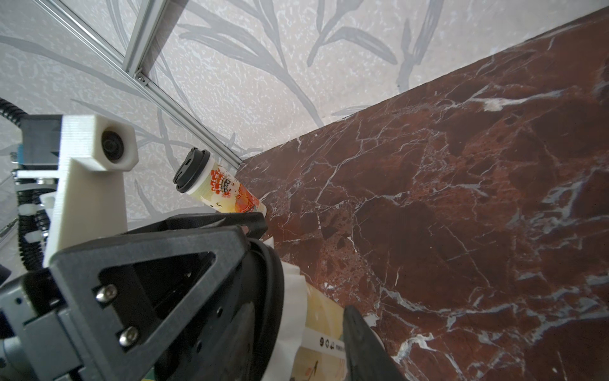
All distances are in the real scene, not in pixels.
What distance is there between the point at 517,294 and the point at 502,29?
0.355m

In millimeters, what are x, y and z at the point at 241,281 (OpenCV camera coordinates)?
(-28, 42, 108)

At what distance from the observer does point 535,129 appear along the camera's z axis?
0.751ft

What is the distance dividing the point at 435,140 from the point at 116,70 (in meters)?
0.804

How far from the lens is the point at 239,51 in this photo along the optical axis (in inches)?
18.77

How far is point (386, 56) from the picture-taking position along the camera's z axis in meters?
0.392

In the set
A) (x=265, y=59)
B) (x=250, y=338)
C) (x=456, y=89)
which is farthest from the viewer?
(x=265, y=59)

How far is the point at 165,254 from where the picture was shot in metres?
0.103

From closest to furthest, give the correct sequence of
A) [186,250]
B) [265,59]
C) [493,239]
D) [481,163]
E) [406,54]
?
[186,250] → [493,239] → [481,163] → [406,54] → [265,59]

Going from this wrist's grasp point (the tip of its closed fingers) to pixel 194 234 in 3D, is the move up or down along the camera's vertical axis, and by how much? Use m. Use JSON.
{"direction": "up", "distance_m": 0.031}

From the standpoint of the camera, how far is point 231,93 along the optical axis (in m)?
0.577

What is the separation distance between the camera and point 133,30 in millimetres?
483

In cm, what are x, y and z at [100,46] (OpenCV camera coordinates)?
(-52.3, -36.2, 56.8)

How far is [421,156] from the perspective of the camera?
30.3cm

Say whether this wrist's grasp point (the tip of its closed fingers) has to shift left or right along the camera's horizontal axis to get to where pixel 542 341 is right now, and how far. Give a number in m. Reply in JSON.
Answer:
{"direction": "right", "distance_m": 0.177}

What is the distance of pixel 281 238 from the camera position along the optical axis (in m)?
0.405

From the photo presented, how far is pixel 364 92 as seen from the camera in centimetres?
45.9

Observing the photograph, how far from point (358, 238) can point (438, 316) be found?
12.0 centimetres

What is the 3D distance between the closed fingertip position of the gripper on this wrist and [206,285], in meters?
0.048

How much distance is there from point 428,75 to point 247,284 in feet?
1.500

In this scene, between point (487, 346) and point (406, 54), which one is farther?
point (406, 54)

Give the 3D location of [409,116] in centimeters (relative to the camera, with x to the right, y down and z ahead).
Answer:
(18.8, -11.8, 35.9)

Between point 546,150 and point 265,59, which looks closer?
point 546,150

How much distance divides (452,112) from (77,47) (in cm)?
86.3

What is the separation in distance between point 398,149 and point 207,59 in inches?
18.99

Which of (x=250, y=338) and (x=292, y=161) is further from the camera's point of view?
(x=292, y=161)

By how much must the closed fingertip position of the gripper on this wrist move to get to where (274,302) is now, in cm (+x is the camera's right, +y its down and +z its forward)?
(-1.2, 0.0, 0.9)
